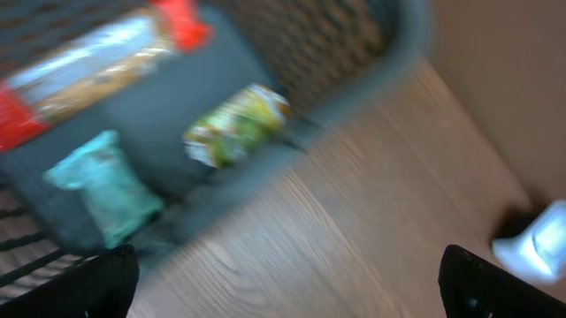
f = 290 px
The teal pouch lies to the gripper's left.
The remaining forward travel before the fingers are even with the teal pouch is 229 millimeters.
